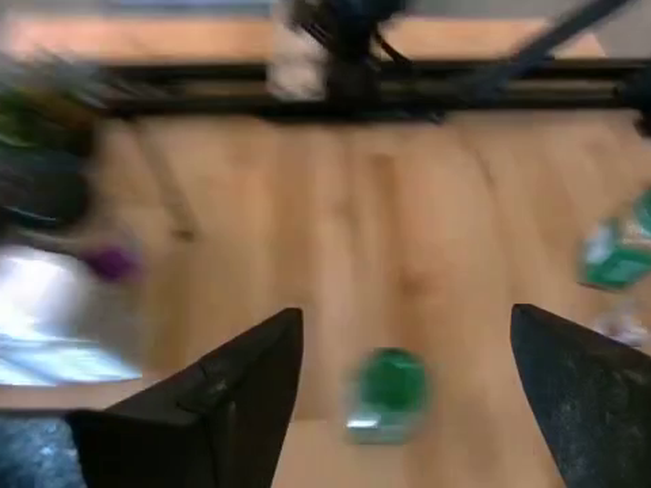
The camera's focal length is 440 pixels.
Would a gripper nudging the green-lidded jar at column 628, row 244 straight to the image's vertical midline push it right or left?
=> left
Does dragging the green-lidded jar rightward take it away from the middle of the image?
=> yes
